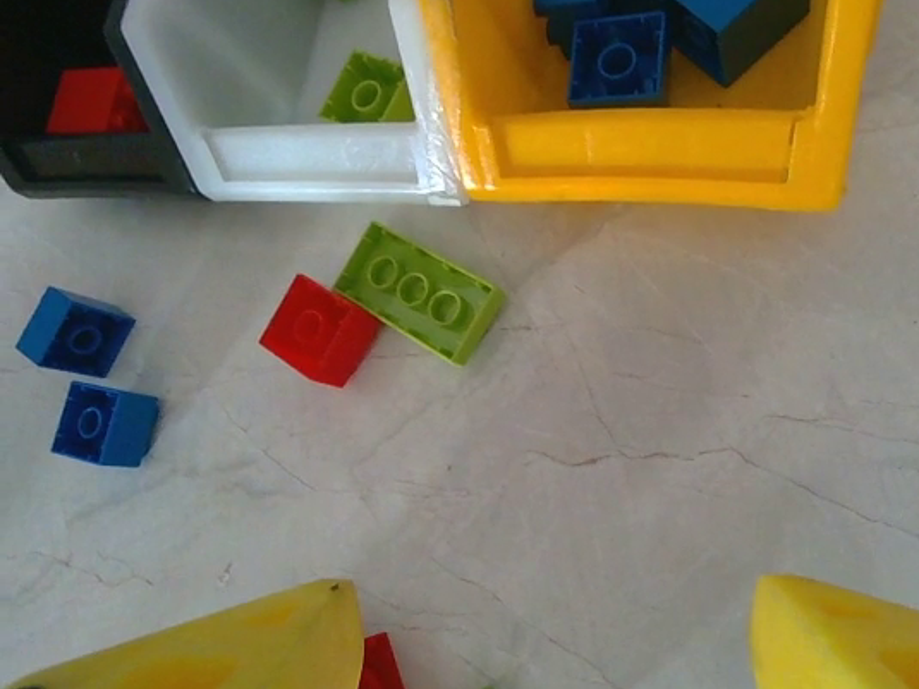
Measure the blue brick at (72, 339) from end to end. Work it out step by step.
True span ≈ 3.5 cm
Opposite edges: (58, 369), (92, 299)
Span in pixels = √((92 − 58)² + (369 − 299)²) = 78 px
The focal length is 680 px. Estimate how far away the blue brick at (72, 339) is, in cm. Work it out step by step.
Depth = focal length × true span / span in pixels = 680 × 3.5 / 78 = 30.5 cm
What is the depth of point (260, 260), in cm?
29.7
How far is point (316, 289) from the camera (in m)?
0.255
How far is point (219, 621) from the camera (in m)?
0.078
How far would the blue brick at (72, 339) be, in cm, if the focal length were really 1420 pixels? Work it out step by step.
Depth = focal length × true span / span in pixels = 1420 × 3.5 / 78 = 63.7 cm
